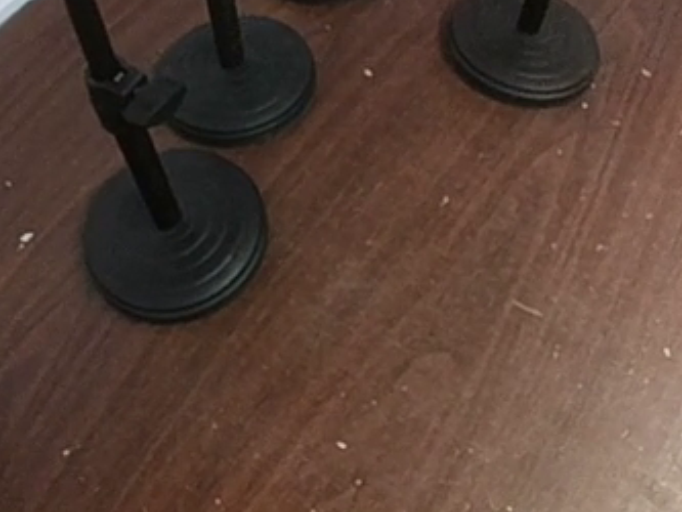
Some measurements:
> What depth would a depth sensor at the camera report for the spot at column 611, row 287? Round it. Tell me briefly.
Somewhere near 15 in.
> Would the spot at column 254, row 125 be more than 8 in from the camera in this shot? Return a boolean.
True
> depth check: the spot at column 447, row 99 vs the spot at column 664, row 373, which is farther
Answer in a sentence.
The spot at column 447, row 99 is deeper.
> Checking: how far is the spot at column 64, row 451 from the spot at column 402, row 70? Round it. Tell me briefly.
~13 in
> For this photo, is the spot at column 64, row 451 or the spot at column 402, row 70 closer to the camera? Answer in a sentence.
Pretty sure it's the spot at column 64, row 451.
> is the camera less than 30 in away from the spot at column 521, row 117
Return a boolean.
True
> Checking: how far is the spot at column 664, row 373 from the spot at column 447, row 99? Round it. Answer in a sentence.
I get 9 in.
